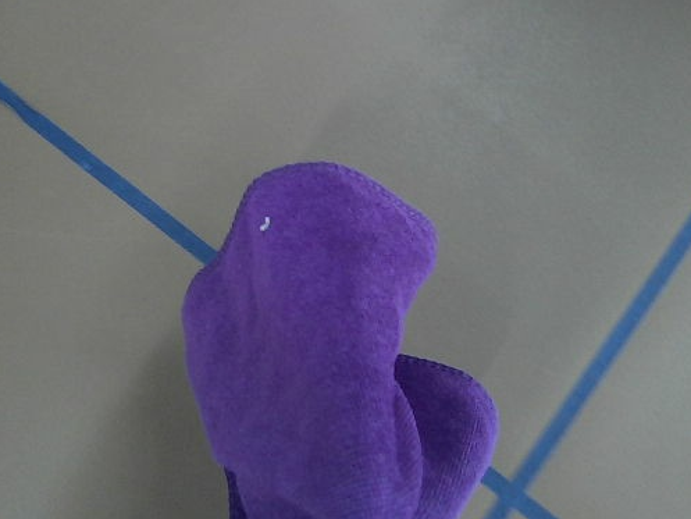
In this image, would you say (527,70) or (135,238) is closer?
(135,238)

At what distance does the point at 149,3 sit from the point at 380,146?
0.512 feet

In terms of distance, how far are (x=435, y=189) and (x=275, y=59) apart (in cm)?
11.8

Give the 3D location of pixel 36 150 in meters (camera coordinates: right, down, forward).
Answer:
(-0.171, -0.060, 0.345)

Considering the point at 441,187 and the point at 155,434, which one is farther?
the point at 441,187

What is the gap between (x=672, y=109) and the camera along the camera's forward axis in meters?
0.383

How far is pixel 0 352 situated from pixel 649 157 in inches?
14.90

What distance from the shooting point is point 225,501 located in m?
0.343

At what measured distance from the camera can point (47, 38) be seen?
35.0 centimetres

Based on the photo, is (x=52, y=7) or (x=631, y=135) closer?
(x=52, y=7)

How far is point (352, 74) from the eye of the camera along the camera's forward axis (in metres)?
0.366

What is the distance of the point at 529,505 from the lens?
0.358 metres

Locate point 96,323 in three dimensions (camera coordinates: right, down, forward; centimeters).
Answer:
(-13.5, 3.5, 34.3)

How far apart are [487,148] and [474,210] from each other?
3.7cm

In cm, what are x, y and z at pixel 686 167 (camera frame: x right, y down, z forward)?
(19.6, -5.3, 38.1)

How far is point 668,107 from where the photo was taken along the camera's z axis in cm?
38.3

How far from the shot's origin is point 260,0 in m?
0.363

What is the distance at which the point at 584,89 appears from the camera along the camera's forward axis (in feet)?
1.243

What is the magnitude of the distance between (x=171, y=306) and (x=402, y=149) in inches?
6.14

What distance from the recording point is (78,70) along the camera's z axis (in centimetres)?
35.0

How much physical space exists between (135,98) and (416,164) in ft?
0.535
